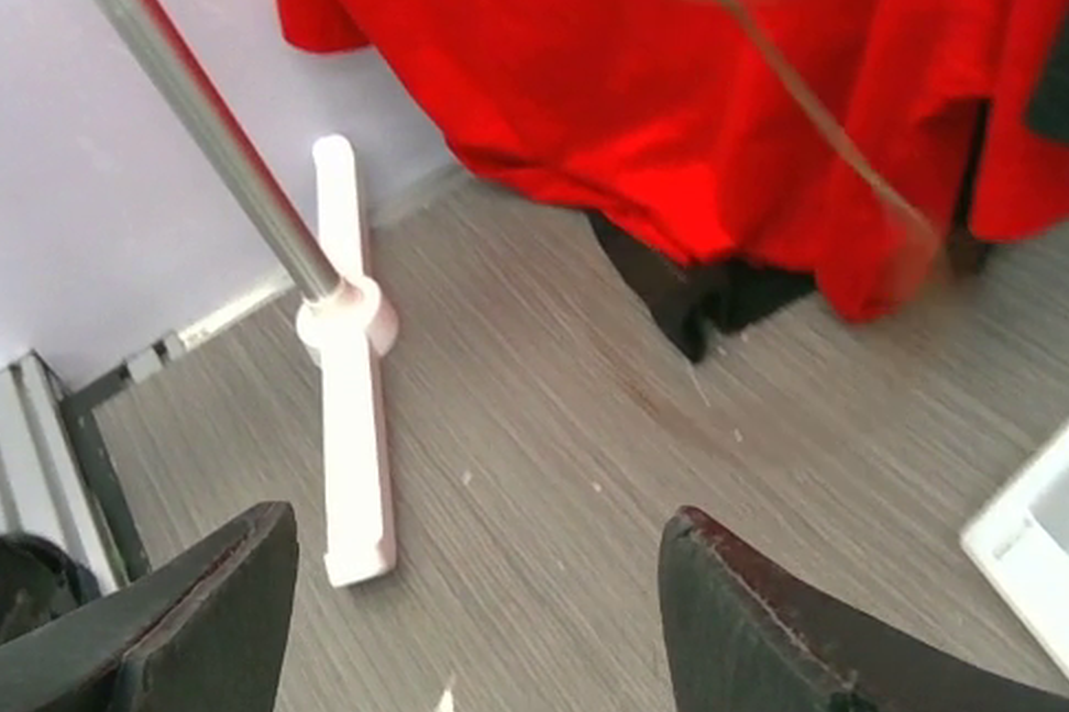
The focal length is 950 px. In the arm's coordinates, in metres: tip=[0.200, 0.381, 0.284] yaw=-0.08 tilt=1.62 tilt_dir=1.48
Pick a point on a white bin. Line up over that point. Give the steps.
White bin: at (1034, 552)
Where the gripper would land: below the image
Error right in the image ≈ 0.152 m
Error up in the image ≈ 0.109 m
Image right, in the arm's axes = (cos(yaw), sin(yaw)) = (cos(-0.08), sin(-0.08)) = (0.997, -0.080)
Image up, in the arm's axes = (-sin(yaw), cos(yaw)) = (0.080, 0.997)
Move = error right * image right + error up * image up = 0.152 * (0.997, -0.080) + 0.109 * (0.080, 0.997) = (0.160, 0.097) m
Goal = tip + move = (0.200, 0.381) + (0.160, 0.097) = (0.360, 0.478) m
Distance to move = sqrt(0.160^2 + 0.097^2) = 0.187 m
Lined up before moving (within 0.02 m)? 0.187 >= 0.02, so no
